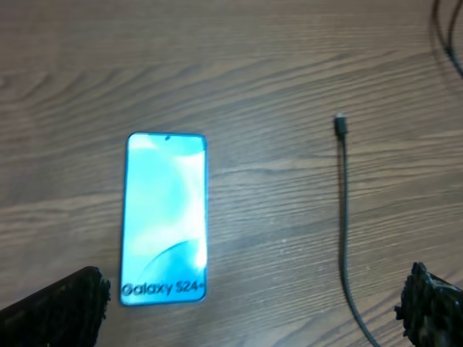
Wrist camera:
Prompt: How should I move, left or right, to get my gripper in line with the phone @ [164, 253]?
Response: Left

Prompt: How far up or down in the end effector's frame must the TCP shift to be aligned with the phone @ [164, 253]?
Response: Down 11.7 centimeters

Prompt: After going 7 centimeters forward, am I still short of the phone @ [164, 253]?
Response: Yes

